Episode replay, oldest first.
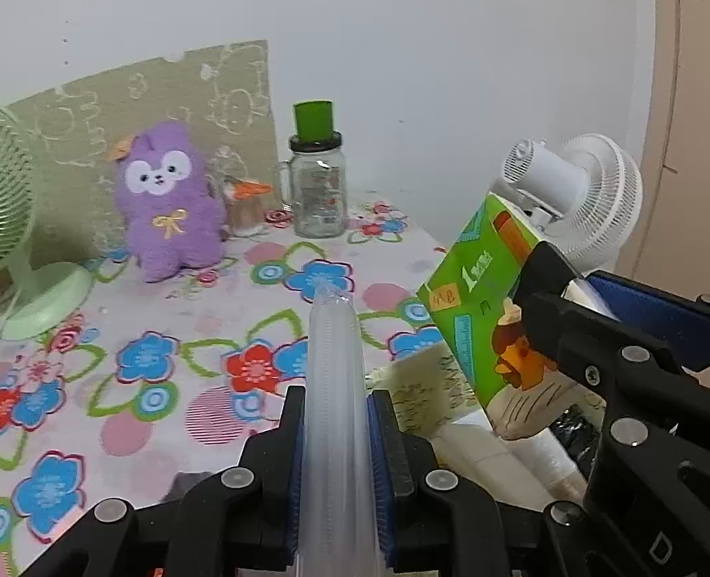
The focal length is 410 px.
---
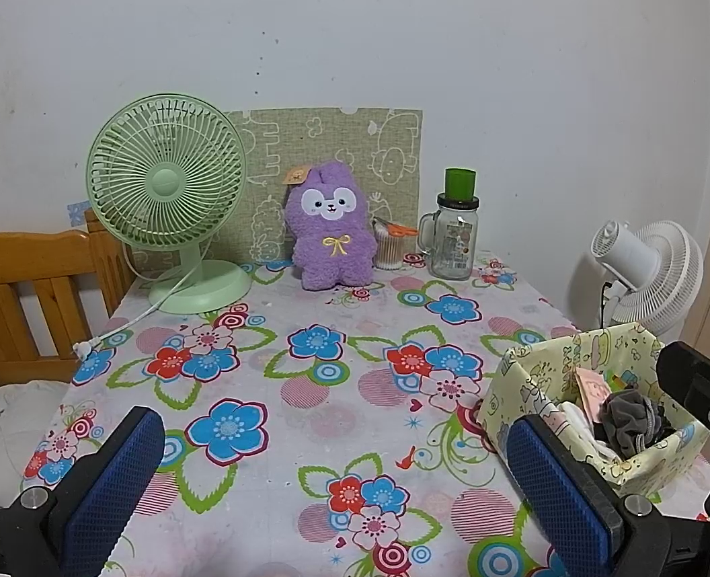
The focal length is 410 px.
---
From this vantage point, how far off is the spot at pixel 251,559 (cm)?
25.4 cm

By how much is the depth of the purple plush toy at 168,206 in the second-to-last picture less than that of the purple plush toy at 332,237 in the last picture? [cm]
16.5 cm

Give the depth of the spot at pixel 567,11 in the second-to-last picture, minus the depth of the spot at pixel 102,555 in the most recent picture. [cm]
61.1 cm

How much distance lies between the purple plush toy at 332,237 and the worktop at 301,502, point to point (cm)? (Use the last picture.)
42.6 cm

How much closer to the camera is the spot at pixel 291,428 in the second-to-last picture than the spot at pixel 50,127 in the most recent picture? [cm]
47.2 cm

